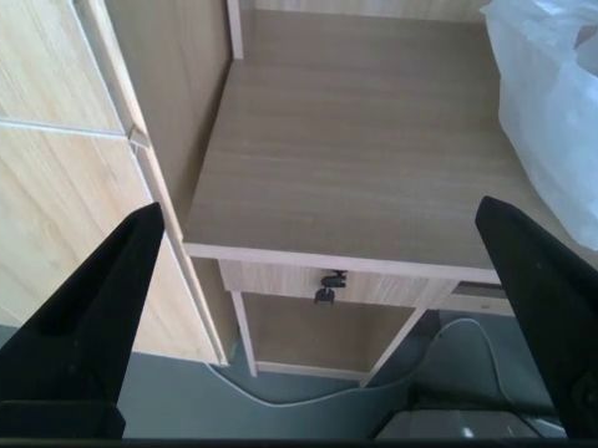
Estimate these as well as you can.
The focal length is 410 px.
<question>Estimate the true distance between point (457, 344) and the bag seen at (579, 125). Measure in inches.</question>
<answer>33.8</answer>
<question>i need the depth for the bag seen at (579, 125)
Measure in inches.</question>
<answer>15.2</answer>
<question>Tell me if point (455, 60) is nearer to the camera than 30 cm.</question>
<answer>No</answer>
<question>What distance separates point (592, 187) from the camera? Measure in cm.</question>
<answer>39.8</answer>
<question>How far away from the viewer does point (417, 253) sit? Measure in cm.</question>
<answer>44.2</answer>
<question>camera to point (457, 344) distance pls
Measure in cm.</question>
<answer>111.8</answer>
